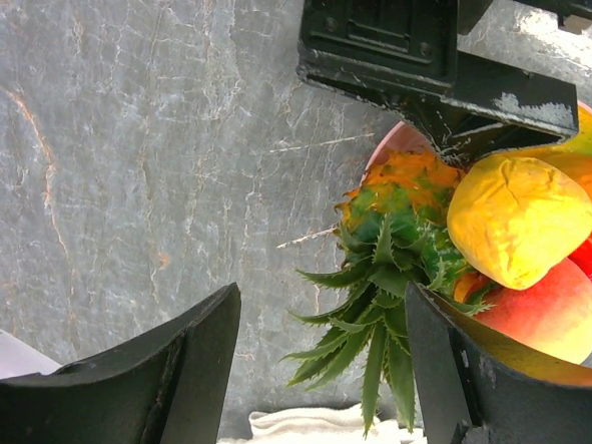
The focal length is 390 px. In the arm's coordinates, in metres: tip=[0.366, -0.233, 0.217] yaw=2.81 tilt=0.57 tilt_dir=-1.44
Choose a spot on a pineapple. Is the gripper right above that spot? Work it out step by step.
Pineapple: pixel (408, 231)
Spot straight below the gripper: (367, 216)
Gap right in the picture ≈ 0.025 m
Gap up in the picture ≈ -0.004 m
Picture right, in the arm's axes = (cos(yaw), sin(yaw)) = (cos(2.81), sin(2.81)) = (-0.946, 0.326)
Picture up, in the arm's axes = (-sin(yaw), cos(yaw)) = (-0.326, -0.946)
Move = gap right × picture right + gap up × picture up = 0.025 × (-0.946, 0.326) + (-0.004) × (-0.326, -0.946) = (-0.022, 0.012) m
New position = tip + move = (0.366, -0.233) + (-0.022, 0.012) = (0.344, -0.221) m
Distance to move = √((-0.022)² + 0.012²) = 0.025 m
Lined up (within 0.02 m)? 0.025 ≥ 0.02, so no
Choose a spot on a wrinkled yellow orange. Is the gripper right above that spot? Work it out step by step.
Wrinkled yellow orange: pixel (519, 214)
Spot straight below the gripper: (367, 216)
Gap right in the picture ≈ 0.073 m
Gap up in the picture ≈ 0.021 m
Picture right, in the arm's axes = (cos(yaw), sin(yaw)) = (cos(2.81), sin(2.81)) = (-0.946, 0.326)
Picture up, in the arm's axes = (-sin(yaw), cos(yaw)) = (-0.326, -0.946)
Move = gap right × picture right + gap up × picture up = 0.073 × (-0.946, 0.326) + 0.021 × (-0.326, -0.946) = (-0.076, 0.004) m
New position = tip + move = (0.366, -0.233) + (-0.076, 0.004) = (0.290, -0.229) m
Distance to move = √((-0.076)² + 0.004²) = 0.076 m
Lined up (within 0.02 m)? 0.076 ≥ 0.02, so no
